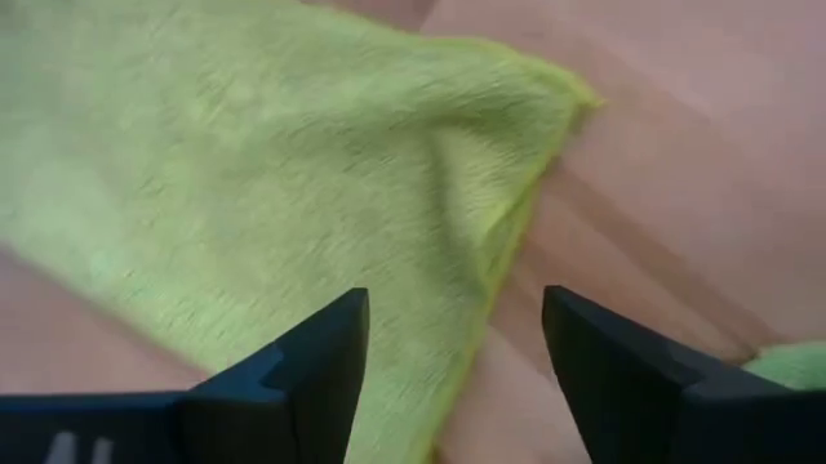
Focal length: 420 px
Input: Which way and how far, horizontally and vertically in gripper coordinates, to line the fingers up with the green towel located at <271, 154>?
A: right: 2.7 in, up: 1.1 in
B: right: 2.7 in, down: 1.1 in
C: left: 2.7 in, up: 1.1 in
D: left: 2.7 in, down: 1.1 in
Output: C
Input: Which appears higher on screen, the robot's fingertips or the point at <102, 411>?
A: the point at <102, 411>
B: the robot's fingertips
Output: B
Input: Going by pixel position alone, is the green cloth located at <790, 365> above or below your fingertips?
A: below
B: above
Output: A
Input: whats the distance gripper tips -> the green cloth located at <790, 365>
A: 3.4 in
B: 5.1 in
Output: A
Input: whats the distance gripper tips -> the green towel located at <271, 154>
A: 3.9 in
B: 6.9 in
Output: A
